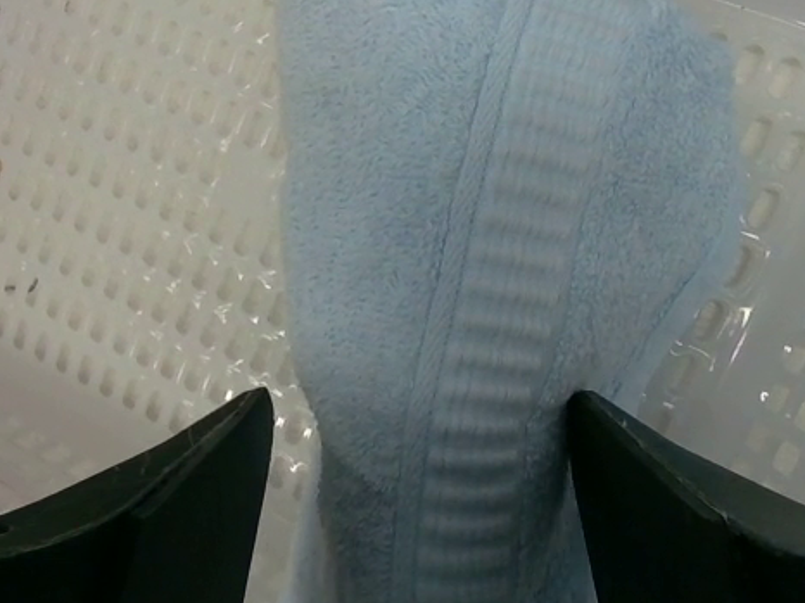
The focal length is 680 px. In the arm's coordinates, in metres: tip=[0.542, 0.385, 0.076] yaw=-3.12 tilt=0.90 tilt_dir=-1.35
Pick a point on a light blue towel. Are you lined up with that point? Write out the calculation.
Light blue towel: pixel (512, 201)
Going straight down, the gripper lands at: (418, 407)
Gap right in the image ≈ 0.023 m
Gap up in the image ≈ 0.041 m
Image right, in the arm's axes = (cos(yaw), sin(yaw)) = (cos(-3.12), sin(-3.12)) = (-1.000, -0.022)
Image up, in the arm's axes = (-sin(yaw), cos(yaw)) = (0.022, -1.000)
Move = gap right · image right + gap up · image up = 0.023 · (-1.000, -0.022) + 0.041 · (0.022, -1.000) = (-0.022, -0.042) m
New position = tip + move = (0.542, 0.385) + (-0.022, -0.042) = (0.520, 0.343) m
Length of the move = √((-0.022)² + (-0.042)²) = 0.047 m
Lined up (within 0.02 m)? 0.047 ≥ 0.02, so no
